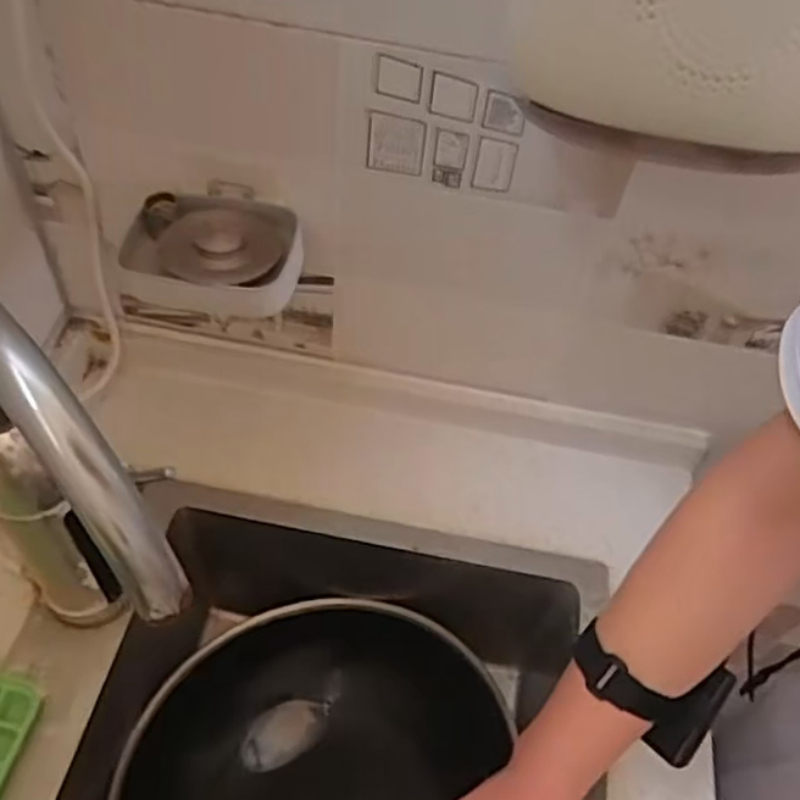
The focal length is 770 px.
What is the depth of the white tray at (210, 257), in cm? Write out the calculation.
Opposite edges: (120, 249), (303, 264)
Physical size ~ 13.2 cm
Apparent size = sqrt((303 - 120)**2 + (264 - 249)**2) = 184 px
Distance from the camera = focal length * physical size / apparent size = 770 * 13.2 / 184 = 55.2 cm
